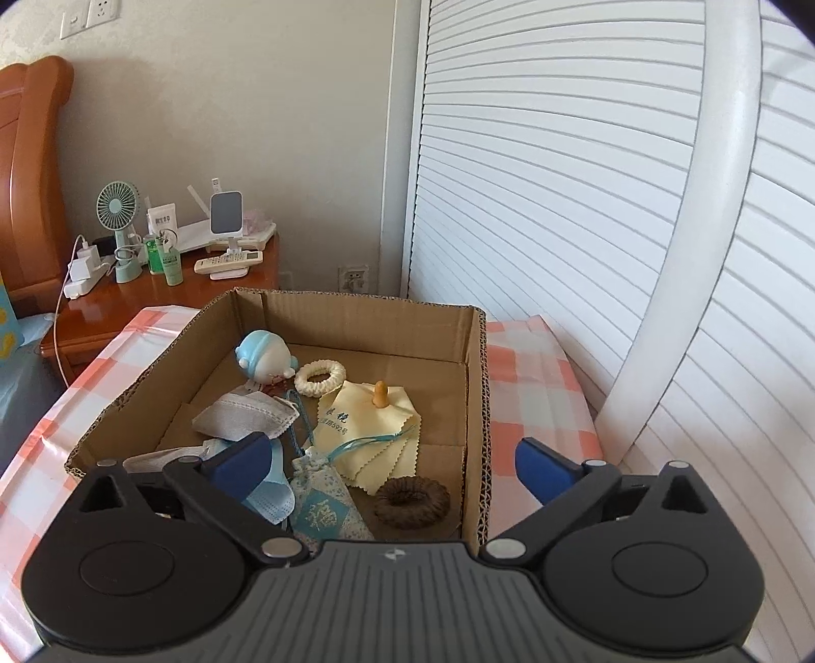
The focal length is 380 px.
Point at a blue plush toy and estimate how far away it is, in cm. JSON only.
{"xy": [264, 357], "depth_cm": 30.5}
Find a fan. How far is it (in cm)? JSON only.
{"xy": [117, 203], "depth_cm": 57.1}
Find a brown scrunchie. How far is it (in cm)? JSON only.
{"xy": [408, 503], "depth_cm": 23.0}
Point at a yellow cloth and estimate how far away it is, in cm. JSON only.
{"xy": [346, 413], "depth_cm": 28.6}
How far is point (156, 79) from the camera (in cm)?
57.4
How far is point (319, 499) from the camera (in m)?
0.213
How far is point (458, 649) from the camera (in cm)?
3.7
